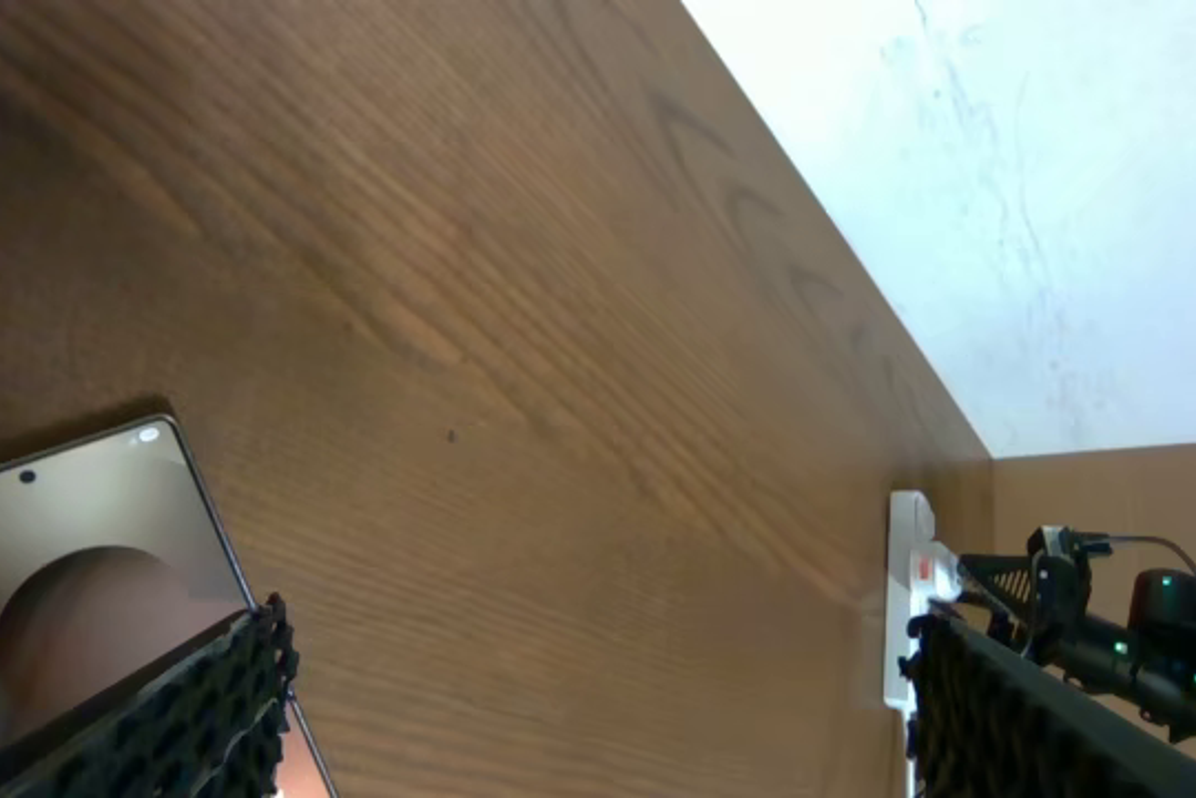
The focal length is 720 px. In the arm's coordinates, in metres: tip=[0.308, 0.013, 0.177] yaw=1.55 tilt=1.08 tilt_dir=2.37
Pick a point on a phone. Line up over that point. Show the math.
Phone: pixel (74, 573)
Spot straight below the gripper: (117, 609)
Gap right in the picture ≈ -0.013 m
Gap up in the picture ≈ 0.010 m
Picture right, in the arm's axes = (cos(yaw), sin(yaw)) = (cos(1.55), sin(1.55)) = (0.021, 1.000)
Picture up, in the arm's axes = (-sin(yaw), cos(yaw)) = (-1.000, 0.021)
Move = gap right × picture right + gap up × picture up = -0.013 × (0.021, 1.000) + 0.010 × (-1.000, 0.021) = (-0.010, -0.013) m
Goal = tip + move = (0.308, 0.013) + (-0.010, -0.013) = (0.298, 0.000) m
Length of the move = √((-0.010)² + (-0.013)²) = 0.016 m
Lined up already (within 0.02 m)? 0.016 < 0.02, so yes
